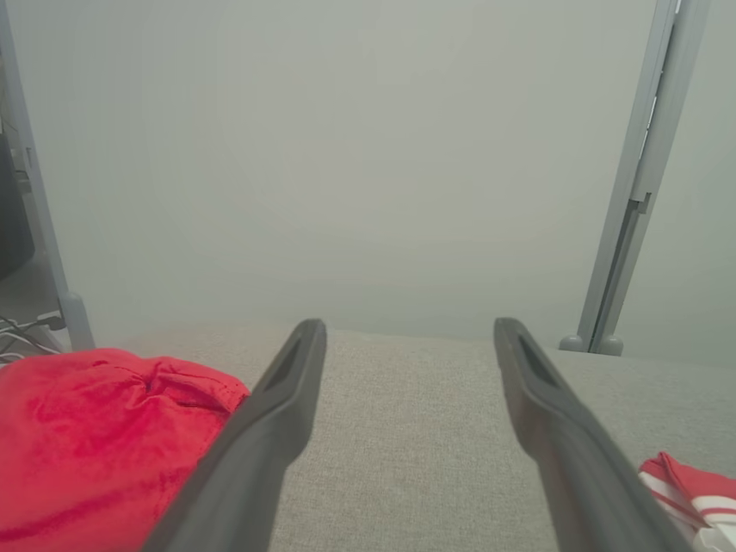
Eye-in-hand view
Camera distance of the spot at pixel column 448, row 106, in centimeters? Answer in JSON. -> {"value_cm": 62.5}
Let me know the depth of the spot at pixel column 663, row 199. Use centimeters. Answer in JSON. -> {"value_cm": 61.9}
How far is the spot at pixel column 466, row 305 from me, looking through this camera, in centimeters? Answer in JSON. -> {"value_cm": 72.0}
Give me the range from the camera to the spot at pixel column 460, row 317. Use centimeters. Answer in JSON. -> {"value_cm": 72.9}
